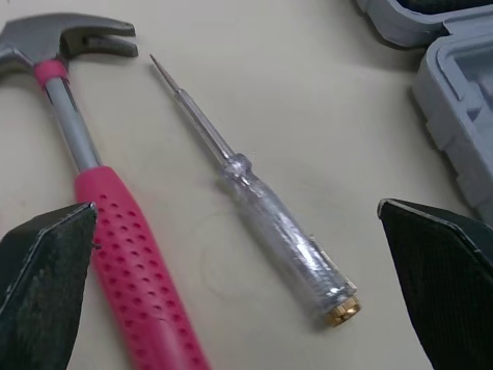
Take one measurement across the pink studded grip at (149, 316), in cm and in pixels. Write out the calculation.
Actual span ≈ 2.1 cm
Opposite edges: (121, 330), (181, 302)
Apparent span = √((181 − 121)² + (330 − 302)²) = 66 px
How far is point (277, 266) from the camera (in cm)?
14.9
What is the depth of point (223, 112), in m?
0.177
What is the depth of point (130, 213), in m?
0.148
